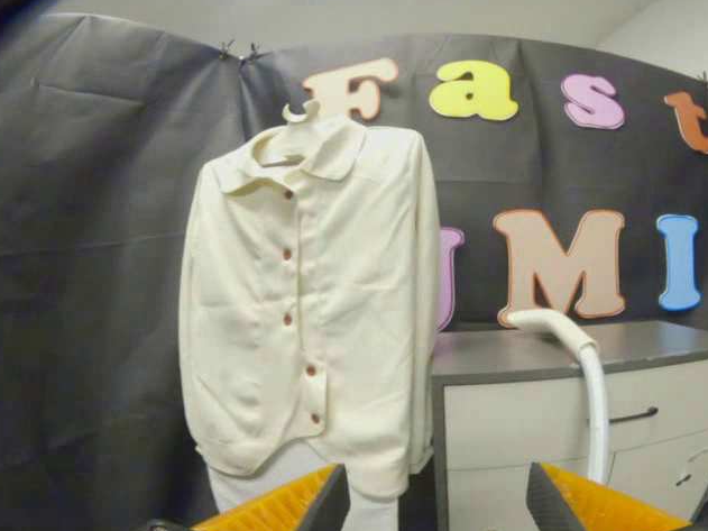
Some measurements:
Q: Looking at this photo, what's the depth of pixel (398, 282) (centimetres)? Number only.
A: 49
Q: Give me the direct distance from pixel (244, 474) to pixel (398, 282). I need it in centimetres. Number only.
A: 42
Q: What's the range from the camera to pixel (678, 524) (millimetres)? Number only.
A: 48
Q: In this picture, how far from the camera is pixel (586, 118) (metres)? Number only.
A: 0.80
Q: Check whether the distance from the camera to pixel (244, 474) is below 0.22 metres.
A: No.
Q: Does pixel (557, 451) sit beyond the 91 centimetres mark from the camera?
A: No.
